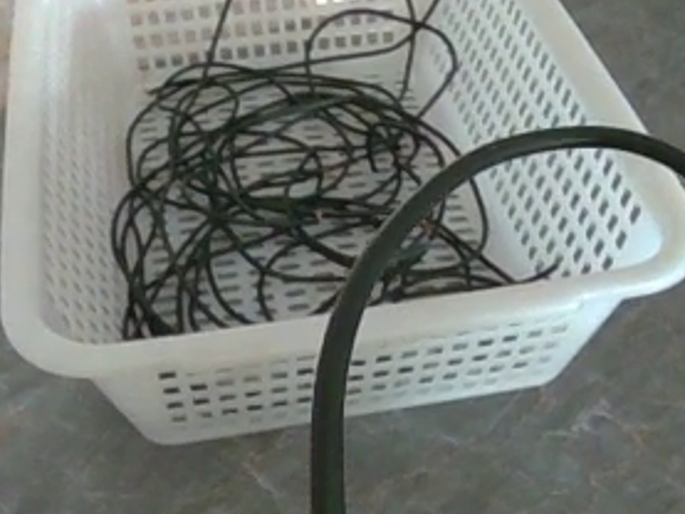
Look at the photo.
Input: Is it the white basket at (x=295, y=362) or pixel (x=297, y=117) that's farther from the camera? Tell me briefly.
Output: I'd go with pixel (x=297, y=117).
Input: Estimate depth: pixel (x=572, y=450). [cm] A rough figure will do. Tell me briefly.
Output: Estimated at 42cm.
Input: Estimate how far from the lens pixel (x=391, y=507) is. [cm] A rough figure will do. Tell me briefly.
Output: The camera is 40cm from pixel (x=391, y=507).
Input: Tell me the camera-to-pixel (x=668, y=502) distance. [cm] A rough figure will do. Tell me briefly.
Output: It's roughly 40cm from the lens.
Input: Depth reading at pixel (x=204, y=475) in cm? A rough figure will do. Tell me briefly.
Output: Depth: 41cm.
